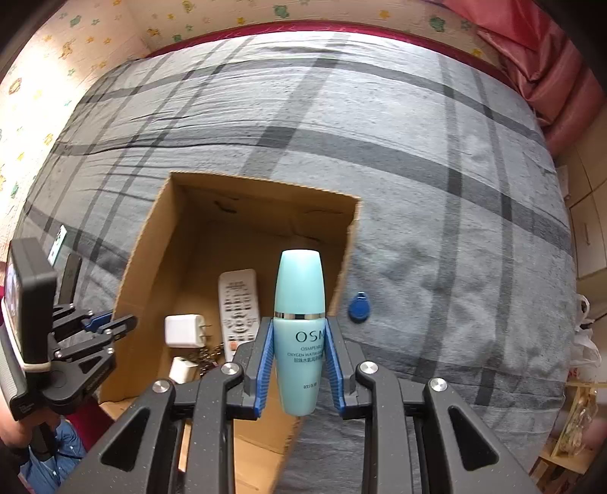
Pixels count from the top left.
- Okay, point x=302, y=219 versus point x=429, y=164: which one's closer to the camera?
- point x=302, y=219
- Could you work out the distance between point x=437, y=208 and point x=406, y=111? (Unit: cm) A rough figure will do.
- 22 cm
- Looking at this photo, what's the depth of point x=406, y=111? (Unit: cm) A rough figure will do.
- 35 cm
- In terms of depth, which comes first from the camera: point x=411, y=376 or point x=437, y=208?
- point x=411, y=376
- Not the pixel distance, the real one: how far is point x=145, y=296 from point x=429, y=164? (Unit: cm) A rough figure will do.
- 44 cm
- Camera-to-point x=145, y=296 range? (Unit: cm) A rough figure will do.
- 22 cm
